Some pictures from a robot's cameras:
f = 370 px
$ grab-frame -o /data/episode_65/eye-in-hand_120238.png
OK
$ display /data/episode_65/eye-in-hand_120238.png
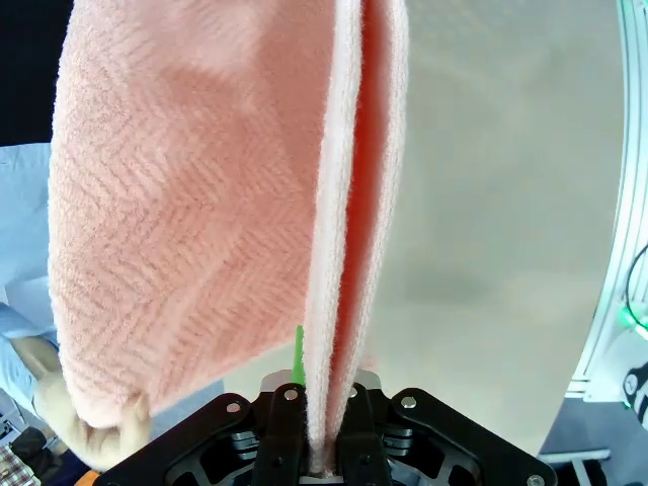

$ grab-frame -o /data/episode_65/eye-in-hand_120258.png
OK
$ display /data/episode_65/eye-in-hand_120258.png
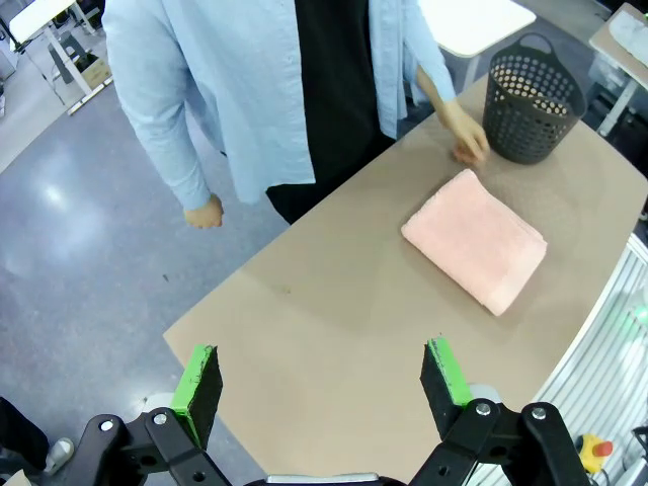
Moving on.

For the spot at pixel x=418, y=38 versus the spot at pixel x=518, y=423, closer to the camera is the spot at pixel x=518, y=423.
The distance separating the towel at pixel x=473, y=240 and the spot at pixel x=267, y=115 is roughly 17.4 in.
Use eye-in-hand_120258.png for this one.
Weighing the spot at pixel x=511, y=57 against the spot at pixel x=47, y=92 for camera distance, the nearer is the spot at pixel x=511, y=57.
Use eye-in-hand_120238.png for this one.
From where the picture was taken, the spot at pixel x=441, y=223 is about 18.1 in away.
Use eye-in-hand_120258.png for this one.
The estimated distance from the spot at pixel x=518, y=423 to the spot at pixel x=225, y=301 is 26.5 in.
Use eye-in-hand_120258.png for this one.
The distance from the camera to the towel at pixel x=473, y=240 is 26.3 in.
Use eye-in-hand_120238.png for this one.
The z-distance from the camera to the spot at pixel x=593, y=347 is 23.1 in.
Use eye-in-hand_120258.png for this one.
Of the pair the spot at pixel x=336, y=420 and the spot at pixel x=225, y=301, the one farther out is the spot at pixel x=225, y=301.
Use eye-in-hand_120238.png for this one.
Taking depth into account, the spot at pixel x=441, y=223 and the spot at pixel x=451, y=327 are 6.0 in apart.
